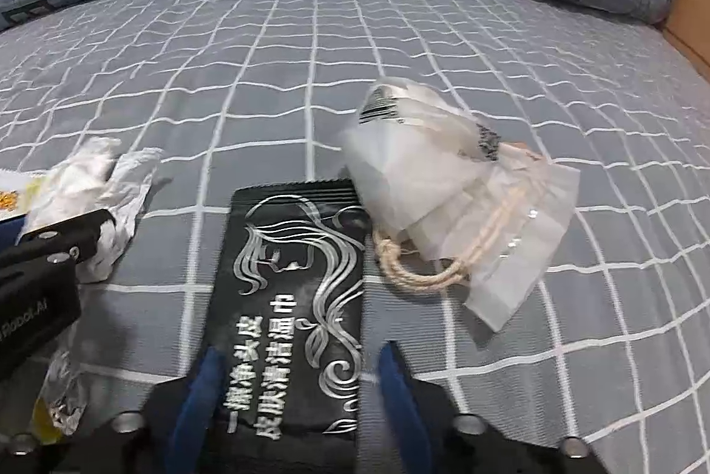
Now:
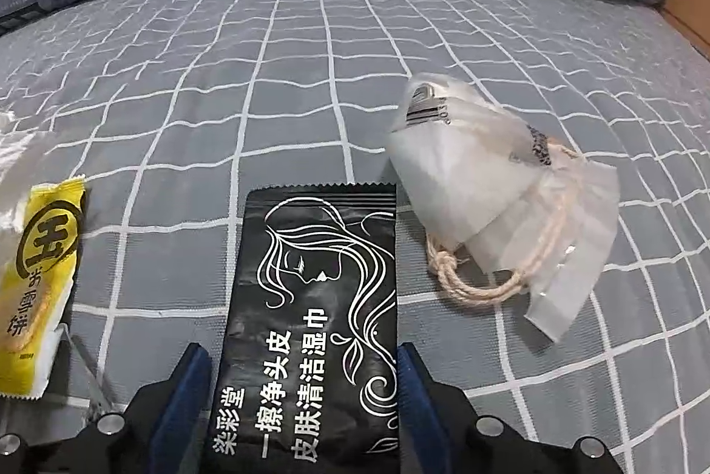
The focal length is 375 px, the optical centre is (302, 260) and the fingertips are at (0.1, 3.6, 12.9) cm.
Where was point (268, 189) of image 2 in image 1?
[251, 188]
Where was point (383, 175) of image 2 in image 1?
[342, 170]
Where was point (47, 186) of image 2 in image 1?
[42, 173]
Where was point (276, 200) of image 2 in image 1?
[258, 199]
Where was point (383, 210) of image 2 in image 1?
[352, 204]
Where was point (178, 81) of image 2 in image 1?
[168, 81]
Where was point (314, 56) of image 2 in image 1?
[297, 62]
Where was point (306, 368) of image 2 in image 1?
[272, 351]
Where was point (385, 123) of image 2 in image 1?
[352, 125]
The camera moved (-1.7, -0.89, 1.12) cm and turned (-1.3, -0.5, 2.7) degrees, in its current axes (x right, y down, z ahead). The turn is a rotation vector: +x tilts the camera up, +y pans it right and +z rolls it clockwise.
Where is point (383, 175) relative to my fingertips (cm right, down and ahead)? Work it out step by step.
Same point in image 1: (342, 170)
Lens distortion: small
With the camera's turn undone = (342, 170) rotated by (1.3, 0.5, -2.7) degrees = (341, 159)
Disparity in x = 341 - 383 = -42 px
Pixels from centre = 341 - 302 = 39 px
Depth = (focal length × move right - pixels from centre × move ahead) / disparity = (375 × (-1.7) - 39 × 1.12) / (-42) = (-637.5 - 43.68) / (-42) = -681.18 / (-42) = 16.2 cm
Right of the camera ≈ 3.6 cm
Down from the camera ≈ -3.8 cm
Offset = (right, down, depth) - fingertips = (3.6, -3.8, 16.2) - (0.1, 3.6, 12.9) = (3.5, -7.4, 3.3) cm
If I closed now, would that point be between the fingertips? no
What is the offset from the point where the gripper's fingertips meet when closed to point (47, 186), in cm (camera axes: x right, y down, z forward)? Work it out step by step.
Same point in image 1: (42, 173)
Lens distortion: too large to triangulate
Depth ≈ 16.0 cm
Right of the camera ≈ -13.3 cm
Down from the camera ≈ -3.8 cm
Offset = (right, down, depth) - fingertips = (-13.3, -3.8, 16.0) - (0.1, 3.6, 12.9) = (-13.4, -7.4, 3.1) cm
If I closed now, would that point be between the fingertips? no
